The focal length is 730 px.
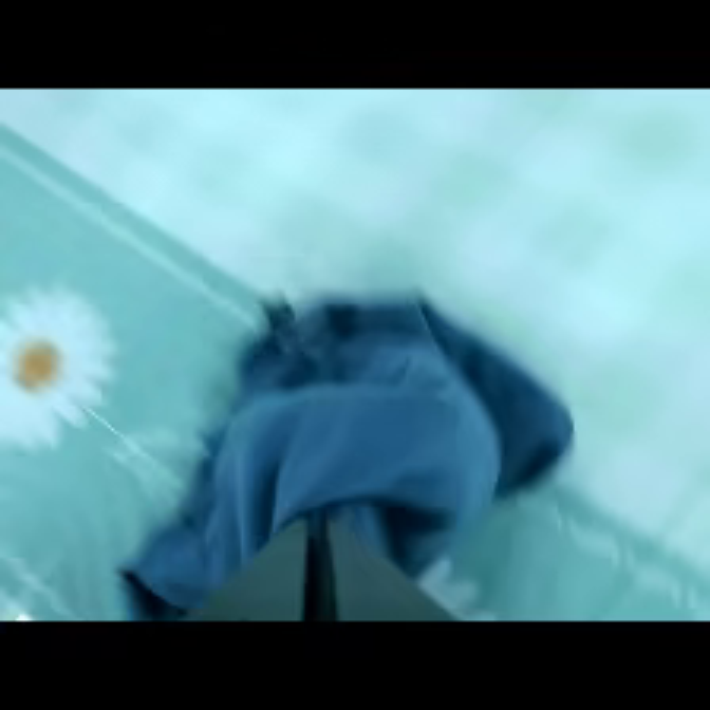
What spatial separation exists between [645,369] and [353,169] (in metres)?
0.228

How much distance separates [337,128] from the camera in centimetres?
50.4

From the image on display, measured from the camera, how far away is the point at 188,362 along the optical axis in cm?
50.3

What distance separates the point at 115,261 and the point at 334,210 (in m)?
0.167

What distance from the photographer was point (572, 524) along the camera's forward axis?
1.332 feet

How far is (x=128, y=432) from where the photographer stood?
1.651 feet

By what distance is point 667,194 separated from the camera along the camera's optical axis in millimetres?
439

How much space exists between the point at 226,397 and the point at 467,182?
0.212 metres

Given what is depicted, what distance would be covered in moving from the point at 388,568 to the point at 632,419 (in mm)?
305

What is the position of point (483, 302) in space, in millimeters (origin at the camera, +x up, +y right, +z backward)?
(57, 109, -451)

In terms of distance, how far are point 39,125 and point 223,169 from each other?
0.172 meters

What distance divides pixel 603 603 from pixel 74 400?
368 millimetres

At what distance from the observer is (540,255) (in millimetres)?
453

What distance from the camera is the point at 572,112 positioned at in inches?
18.56

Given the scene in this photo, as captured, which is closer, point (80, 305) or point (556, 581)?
point (556, 581)

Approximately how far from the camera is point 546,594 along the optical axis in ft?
1.320

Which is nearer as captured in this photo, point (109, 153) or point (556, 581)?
point (556, 581)

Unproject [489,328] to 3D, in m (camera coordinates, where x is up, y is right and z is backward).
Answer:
(0.041, 0.112, -0.447)

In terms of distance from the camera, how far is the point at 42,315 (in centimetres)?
54.4

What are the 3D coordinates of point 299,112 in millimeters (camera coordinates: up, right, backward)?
(200, -6, -515)

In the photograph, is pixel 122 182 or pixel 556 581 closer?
pixel 556 581
